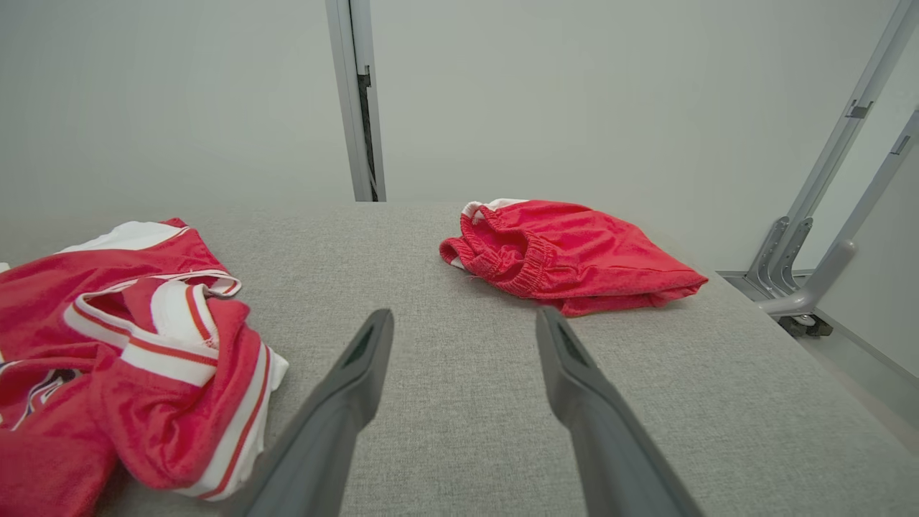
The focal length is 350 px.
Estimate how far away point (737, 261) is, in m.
0.824
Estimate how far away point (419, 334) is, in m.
0.243
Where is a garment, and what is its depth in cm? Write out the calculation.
Pixel: (550, 250)
Endpoints: (461, 214), (673, 299)
Size in the image = √((673 - 461)² + (299 - 214)²) = 228 px
Actual size ≈ 18.5 cm
Distance = focal length × actual size / size in the image = 350 × 18.5 / 228 = 28.4 cm
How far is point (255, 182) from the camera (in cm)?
56.7
